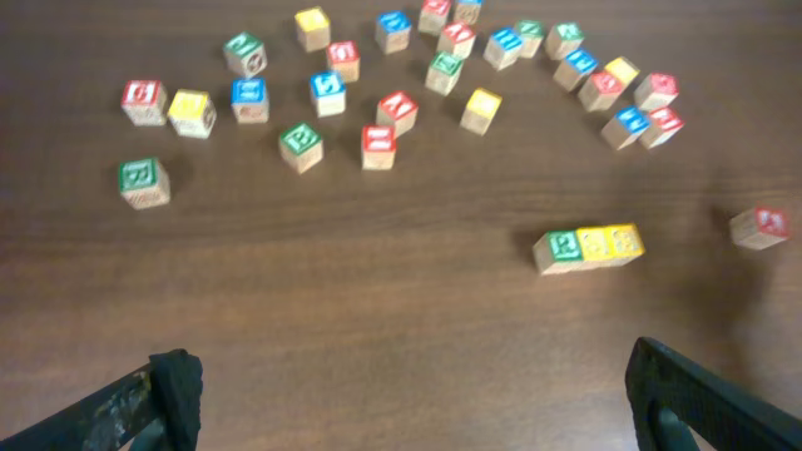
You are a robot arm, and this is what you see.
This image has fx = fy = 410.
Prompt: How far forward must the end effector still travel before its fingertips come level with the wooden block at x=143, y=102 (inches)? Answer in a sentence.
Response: The gripper's remaining advance to be level with the wooden block at x=143, y=102 is 13 in.

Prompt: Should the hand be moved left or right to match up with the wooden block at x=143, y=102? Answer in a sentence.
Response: In this image, the wooden block at x=143, y=102 sits on the gripper's left.

